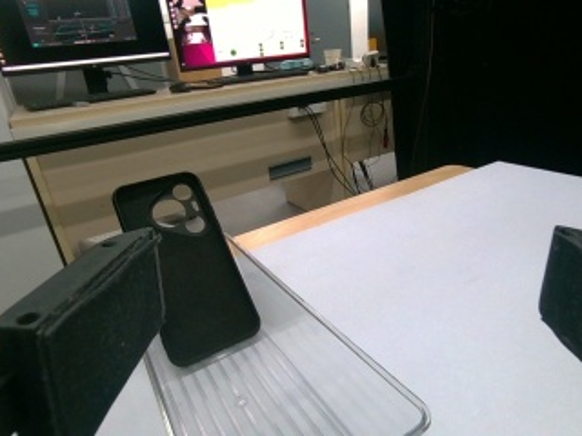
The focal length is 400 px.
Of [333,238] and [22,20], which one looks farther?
[22,20]

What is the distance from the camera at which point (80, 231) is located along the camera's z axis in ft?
4.505

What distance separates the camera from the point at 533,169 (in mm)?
642

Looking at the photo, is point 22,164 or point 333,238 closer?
point 333,238

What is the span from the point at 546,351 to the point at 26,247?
1413 mm

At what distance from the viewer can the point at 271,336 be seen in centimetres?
33.5

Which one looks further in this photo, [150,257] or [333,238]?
[333,238]

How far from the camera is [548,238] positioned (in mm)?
430

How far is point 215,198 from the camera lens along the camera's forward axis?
1594mm

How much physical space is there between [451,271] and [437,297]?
0.049m

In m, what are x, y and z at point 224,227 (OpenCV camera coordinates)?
(-0.356, 0.054, 2.154)

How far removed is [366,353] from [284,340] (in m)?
0.069

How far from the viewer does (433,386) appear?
26.5cm

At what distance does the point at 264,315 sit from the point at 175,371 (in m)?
0.091

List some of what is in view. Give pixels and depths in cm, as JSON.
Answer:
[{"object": "keyboard", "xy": [213, 84], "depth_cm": 157.8}, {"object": "light wooden desk", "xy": [195, 137], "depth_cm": 147.6}]

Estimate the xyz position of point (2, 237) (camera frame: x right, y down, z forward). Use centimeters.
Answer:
(-87.0, 5.8, 122.3)

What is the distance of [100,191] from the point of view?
4.491ft

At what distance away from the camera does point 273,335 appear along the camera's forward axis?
33.7 centimetres
